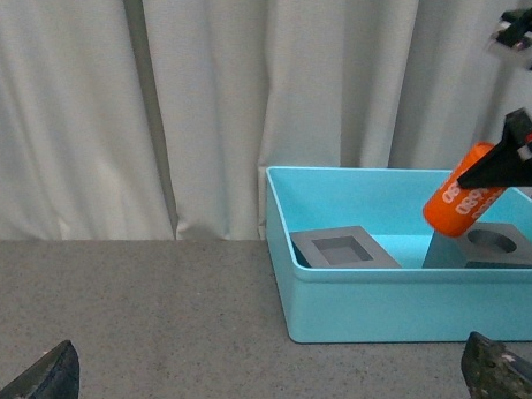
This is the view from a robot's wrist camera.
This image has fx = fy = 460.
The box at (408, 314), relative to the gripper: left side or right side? I'm going with right.
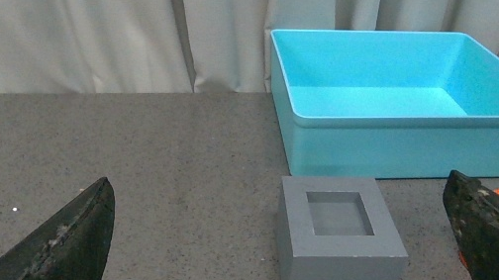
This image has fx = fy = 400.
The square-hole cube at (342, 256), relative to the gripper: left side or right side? I'm going with right.
